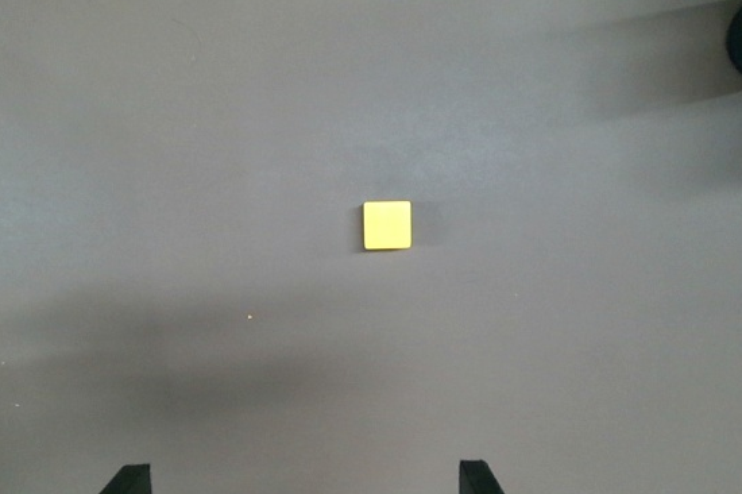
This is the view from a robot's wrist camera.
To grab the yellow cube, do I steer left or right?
Should be right.
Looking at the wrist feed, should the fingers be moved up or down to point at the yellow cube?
Camera frame says up.
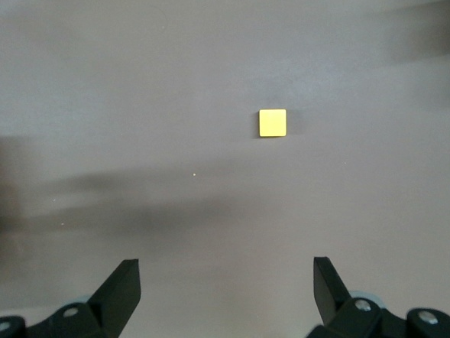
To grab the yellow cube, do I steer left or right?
Should be right.
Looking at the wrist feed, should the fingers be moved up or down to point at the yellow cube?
Camera frame says up.
